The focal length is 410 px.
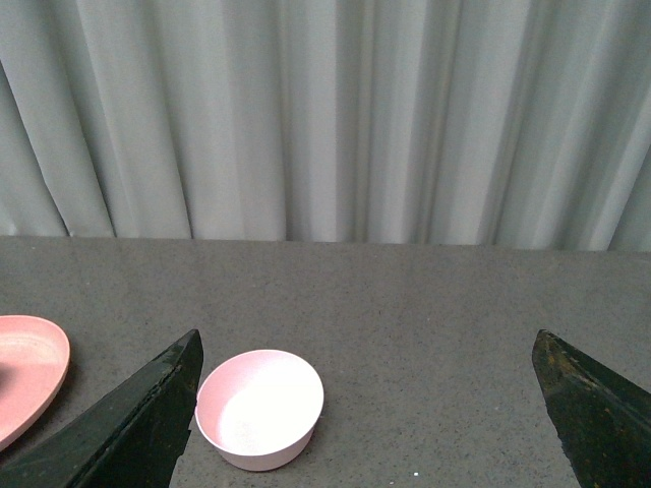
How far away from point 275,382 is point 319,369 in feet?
0.19

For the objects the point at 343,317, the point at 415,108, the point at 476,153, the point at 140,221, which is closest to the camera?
the point at 343,317

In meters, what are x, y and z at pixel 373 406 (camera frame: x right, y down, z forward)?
(0.051, 0.169, 0.434)

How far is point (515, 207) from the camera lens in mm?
737

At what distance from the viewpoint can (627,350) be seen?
1.663 ft

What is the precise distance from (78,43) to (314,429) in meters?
0.62

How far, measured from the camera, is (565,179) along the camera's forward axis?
0.67 metres

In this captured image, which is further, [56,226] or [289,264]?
[56,226]

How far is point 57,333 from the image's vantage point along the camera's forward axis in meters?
0.49

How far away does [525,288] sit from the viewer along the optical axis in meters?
0.62

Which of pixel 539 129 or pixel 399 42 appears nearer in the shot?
pixel 399 42

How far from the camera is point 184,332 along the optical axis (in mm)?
533

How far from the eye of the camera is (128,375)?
18.50 inches

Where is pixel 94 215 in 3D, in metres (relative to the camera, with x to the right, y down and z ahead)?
(-0.411, -0.060, 0.714)

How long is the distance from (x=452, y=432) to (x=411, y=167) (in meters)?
0.42

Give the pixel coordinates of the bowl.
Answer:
(259, 408)

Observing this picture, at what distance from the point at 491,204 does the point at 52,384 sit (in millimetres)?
699

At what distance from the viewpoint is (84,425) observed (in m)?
0.07
